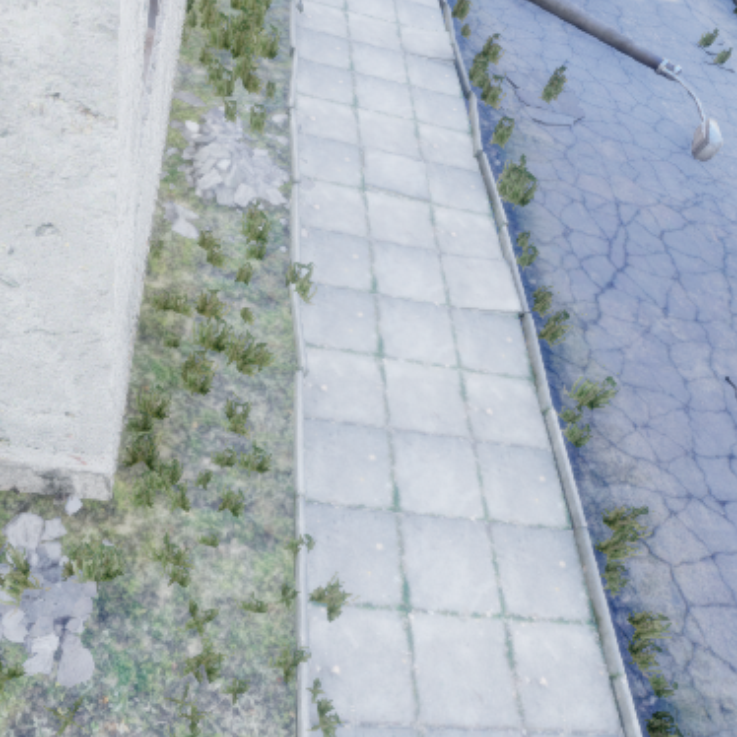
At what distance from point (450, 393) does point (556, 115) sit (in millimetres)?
7256

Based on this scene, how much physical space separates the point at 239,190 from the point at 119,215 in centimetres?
533

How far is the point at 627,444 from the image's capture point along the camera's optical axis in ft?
26.6

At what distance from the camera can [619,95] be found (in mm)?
13944

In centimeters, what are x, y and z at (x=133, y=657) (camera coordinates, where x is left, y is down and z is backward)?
(190, 233, -461)

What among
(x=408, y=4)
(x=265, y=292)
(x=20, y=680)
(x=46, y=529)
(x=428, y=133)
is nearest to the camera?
(x=20, y=680)

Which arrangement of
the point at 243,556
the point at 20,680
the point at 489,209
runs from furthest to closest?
the point at 489,209 → the point at 243,556 → the point at 20,680

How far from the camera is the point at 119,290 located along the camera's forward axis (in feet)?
12.1

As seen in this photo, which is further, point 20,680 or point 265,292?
point 265,292

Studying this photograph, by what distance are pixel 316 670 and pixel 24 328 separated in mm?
3600

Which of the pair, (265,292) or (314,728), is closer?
(314,728)

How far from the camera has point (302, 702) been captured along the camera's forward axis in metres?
4.76

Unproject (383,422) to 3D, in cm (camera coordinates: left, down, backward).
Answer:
(-12, 63, -699)

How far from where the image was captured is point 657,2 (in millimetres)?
17756

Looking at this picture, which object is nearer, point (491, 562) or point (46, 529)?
point (46, 529)

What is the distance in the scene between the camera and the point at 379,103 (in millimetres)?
10931

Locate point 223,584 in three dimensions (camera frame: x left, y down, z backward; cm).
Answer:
(129, 192, -525)

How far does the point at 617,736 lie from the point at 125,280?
575 centimetres

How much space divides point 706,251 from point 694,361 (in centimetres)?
274

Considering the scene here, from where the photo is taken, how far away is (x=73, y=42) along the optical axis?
2.41m

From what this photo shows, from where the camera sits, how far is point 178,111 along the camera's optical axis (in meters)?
9.09

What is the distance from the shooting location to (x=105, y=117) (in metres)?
2.64

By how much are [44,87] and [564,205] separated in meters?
9.47
